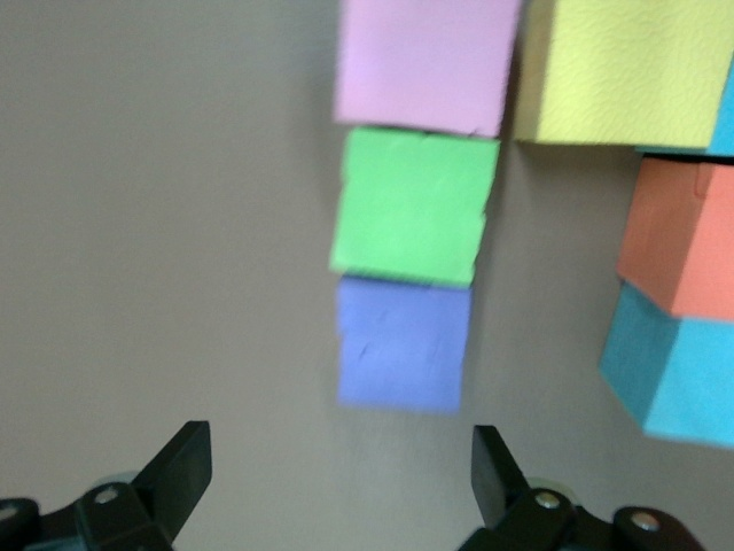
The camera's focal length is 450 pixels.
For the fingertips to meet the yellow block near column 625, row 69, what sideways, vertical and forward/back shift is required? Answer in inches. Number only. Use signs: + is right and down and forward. (3.9, -5.4, 0.1)
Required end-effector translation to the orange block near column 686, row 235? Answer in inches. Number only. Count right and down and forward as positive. (5.3, -3.1, 0.7)
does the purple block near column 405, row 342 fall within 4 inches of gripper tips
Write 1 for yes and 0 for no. 1
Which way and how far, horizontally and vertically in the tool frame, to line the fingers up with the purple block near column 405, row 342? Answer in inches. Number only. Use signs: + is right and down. (1.0, -1.3)
